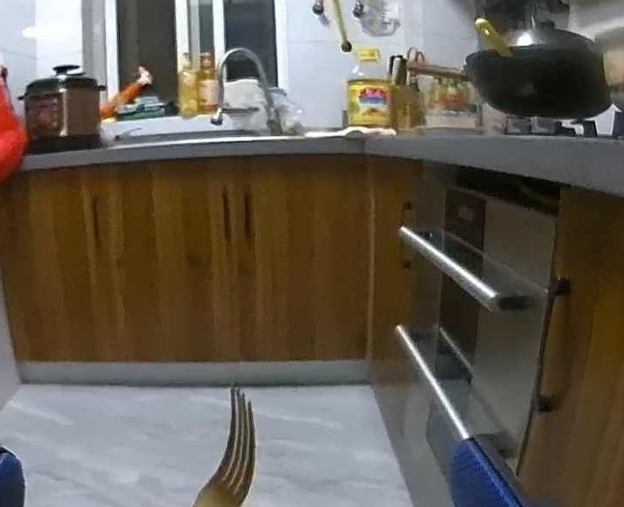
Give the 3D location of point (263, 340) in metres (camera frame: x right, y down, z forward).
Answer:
(-0.151, 0.270, 1.648)

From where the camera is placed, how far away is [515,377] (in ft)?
2.039

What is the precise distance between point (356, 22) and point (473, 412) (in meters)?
1.668

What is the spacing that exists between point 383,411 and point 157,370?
2.400ft

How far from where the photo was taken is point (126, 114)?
6.718ft

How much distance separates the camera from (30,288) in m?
1.557

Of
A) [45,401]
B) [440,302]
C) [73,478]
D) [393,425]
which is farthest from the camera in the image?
[45,401]

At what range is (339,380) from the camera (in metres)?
1.695

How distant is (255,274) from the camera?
1.601 meters

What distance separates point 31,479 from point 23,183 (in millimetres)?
901

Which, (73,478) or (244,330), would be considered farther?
(244,330)

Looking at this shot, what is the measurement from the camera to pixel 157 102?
2.056 meters

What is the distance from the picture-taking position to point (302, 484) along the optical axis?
1193 mm

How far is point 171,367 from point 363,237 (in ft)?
2.403

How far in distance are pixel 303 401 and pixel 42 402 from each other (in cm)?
85.3

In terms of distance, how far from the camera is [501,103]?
3.416 ft

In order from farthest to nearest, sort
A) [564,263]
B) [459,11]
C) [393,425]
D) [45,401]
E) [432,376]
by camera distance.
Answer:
[459,11] > [45,401] > [393,425] > [432,376] > [564,263]

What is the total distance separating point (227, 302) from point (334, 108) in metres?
0.895

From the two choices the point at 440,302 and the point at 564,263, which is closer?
the point at 564,263

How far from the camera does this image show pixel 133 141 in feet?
6.116

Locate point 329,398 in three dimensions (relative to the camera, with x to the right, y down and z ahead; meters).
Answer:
(0.061, 0.448, 1.621)

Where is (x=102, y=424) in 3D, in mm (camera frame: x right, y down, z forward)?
(-609, 499, 1423)

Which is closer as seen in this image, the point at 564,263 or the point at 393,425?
the point at 564,263
